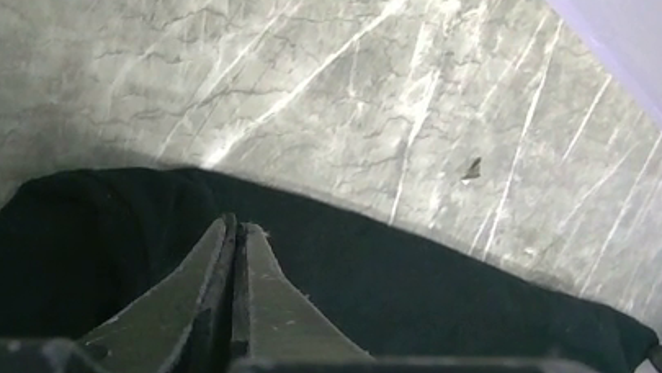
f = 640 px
1. Should the TCP slide left or right to align with the black cloth seen at x=85, y=238?
1: left
2: right
1
